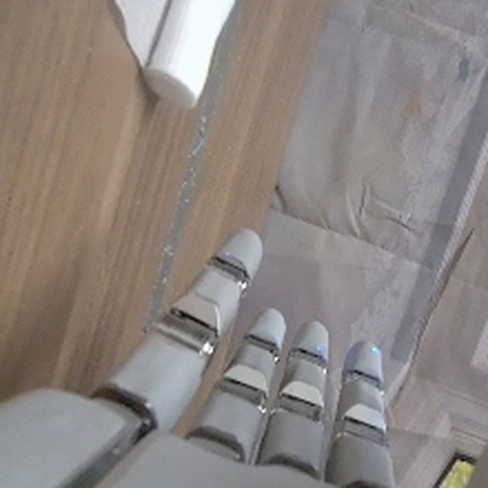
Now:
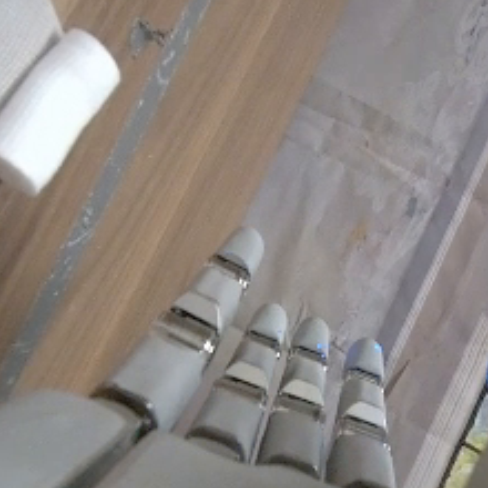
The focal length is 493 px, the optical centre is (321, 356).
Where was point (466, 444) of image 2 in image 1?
out of view
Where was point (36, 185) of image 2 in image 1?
[195, 95]
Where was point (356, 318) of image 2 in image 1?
[418, 194]
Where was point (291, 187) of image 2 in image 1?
[340, 69]
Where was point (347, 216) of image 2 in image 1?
[399, 90]
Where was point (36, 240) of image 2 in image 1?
[175, 152]
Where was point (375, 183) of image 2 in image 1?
[425, 48]
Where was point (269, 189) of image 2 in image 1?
[318, 75]
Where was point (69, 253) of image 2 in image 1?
[192, 162]
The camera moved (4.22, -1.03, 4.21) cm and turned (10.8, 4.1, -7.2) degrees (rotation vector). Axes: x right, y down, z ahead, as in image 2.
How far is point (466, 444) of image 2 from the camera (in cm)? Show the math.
Same point in image 1: out of view, so can't triangulate
Depth ≈ 49.6 cm
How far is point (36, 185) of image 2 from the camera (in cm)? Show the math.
Same point in image 1: (195, 95)
Lens distortion: small, but non-square pixels can throw off triangulation
Depth ≈ 16.9 cm
